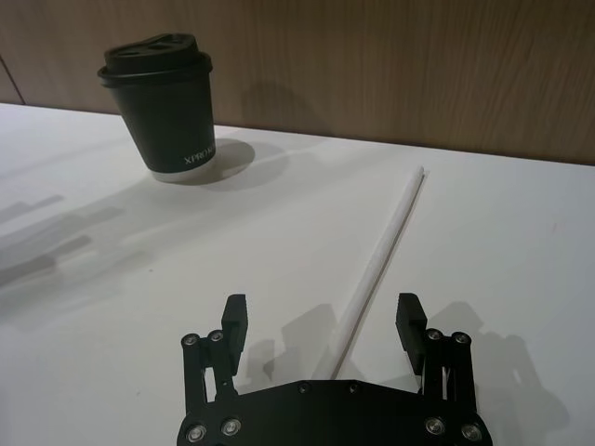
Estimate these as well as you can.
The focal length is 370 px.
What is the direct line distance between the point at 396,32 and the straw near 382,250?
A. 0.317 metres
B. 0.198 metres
B.
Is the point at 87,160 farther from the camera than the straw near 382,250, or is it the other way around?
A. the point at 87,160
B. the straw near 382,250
A.
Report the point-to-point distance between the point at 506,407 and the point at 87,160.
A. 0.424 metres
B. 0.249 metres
A.
